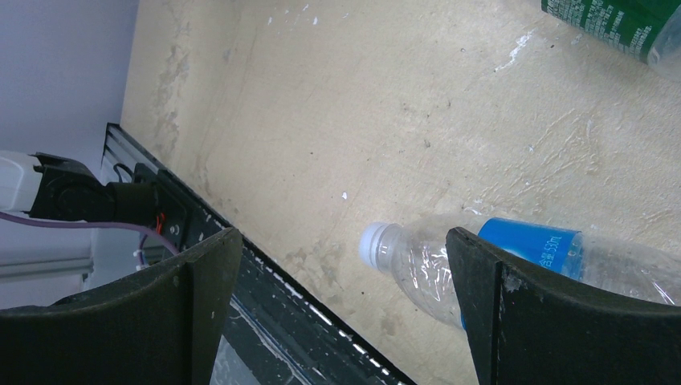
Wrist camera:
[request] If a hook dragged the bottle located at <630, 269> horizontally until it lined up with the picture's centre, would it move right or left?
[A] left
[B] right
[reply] A
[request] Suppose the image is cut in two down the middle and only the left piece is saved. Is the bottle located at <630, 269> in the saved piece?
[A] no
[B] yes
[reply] A
